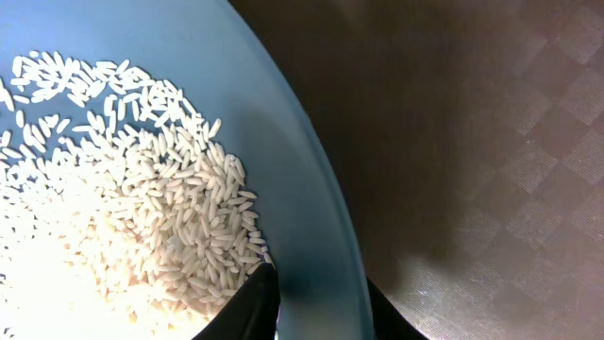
Guess how far pixel (223, 42) is from the lens. Reply in plain English.
In camera coordinates, pixel (223, 42) has a depth of 81mm.
please estimate depth for pixel (68, 257)
Reply in plain English.
The depth of pixel (68, 257) is 102mm.
Which of these two is further from the camera: pixel (494, 145), pixel (260, 322)? Reply in plain English.
Checking pixel (494, 145) against pixel (260, 322), the farther from the camera turns out to be pixel (494, 145).
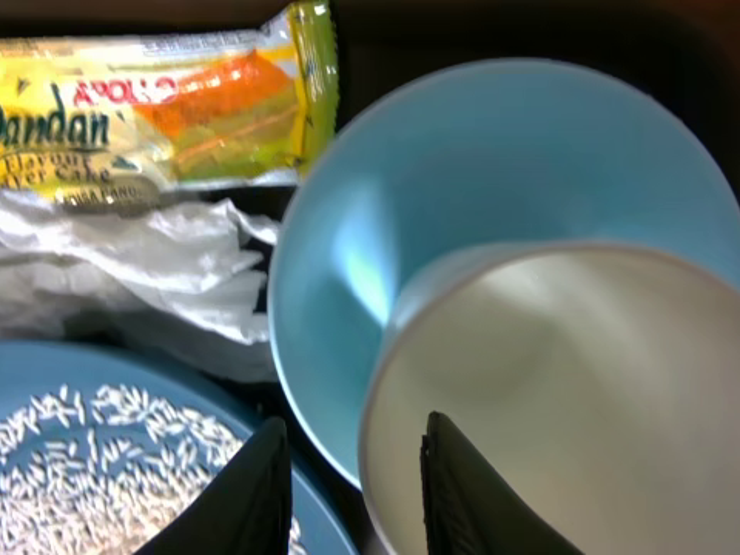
Guess how far pixel (332, 159) is from the lens. Reply in plain English.
In camera coordinates, pixel (332, 159) has a depth of 126mm.
please estimate depth for pixel (546, 99)
Reply in plain English.
The depth of pixel (546, 99) is 126mm.
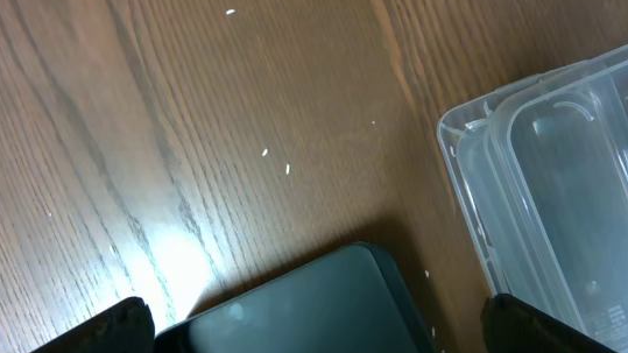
Guess how far pixel (427, 266) is from the lens. Reply in plain English.
In camera coordinates, pixel (427, 266) has a depth of 294mm.
please estimate depth for pixel (146, 162)
Reply in plain English.
The depth of pixel (146, 162) is 294mm.
